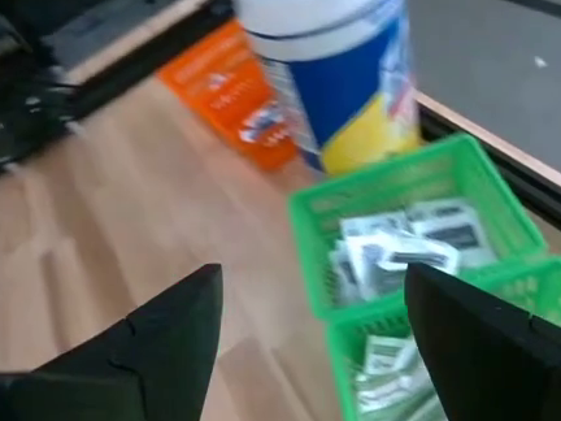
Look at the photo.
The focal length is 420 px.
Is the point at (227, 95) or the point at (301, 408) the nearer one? The point at (301, 408)
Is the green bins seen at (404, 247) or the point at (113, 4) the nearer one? The green bins seen at (404, 247)
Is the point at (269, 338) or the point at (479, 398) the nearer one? The point at (479, 398)
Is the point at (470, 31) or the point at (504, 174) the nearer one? The point at (504, 174)
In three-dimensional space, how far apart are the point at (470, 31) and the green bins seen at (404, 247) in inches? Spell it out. Seventy-one inches
